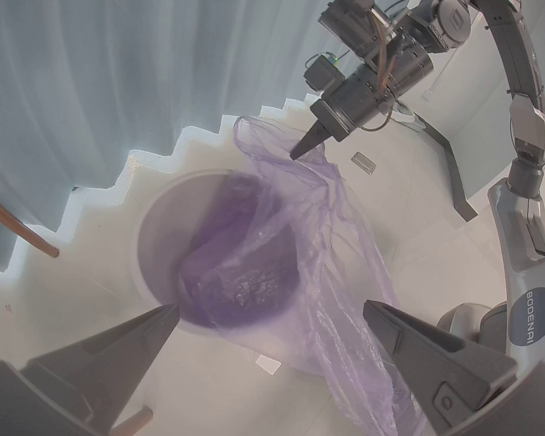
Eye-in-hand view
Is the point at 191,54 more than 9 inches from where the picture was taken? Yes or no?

yes

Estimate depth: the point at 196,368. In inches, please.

14.3 inches from the camera.

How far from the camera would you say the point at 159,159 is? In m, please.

Looks like 0.568 metres.

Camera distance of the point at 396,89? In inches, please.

The depth is 7.2 inches.

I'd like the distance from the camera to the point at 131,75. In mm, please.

325 millimetres from the camera.

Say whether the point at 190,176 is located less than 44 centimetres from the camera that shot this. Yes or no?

yes

